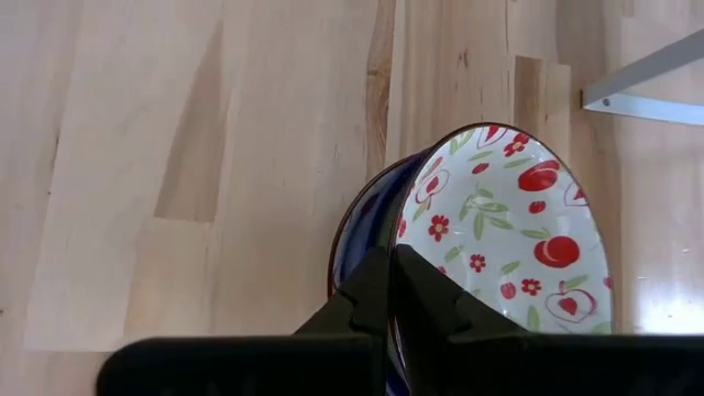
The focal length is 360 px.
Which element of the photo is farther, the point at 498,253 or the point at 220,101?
the point at 220,101

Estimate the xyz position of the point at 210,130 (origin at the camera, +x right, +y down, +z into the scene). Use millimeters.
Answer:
(-83, -39, 201)

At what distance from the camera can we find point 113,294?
182 millimetres

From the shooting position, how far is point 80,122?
0.617 feet

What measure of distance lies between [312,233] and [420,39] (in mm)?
145

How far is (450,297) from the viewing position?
0.230 feet

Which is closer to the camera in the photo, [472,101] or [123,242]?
[123,242]

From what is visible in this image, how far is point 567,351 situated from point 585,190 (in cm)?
25.5

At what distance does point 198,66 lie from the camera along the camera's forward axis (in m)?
0.204

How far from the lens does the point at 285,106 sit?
0.211 meters

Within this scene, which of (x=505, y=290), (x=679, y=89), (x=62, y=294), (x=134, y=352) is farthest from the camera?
(x=679, y=89)

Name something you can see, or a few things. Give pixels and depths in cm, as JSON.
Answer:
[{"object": "floral bowl", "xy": [512, 238], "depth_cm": 15.6}]

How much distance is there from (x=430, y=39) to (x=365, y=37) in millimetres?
44

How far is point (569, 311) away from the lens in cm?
14.3

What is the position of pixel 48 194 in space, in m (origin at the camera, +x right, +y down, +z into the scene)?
(-0.159, -0.002, 0.181)

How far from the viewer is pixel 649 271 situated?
0.821 feet

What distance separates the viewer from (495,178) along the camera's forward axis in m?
0.151

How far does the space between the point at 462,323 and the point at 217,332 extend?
167mm
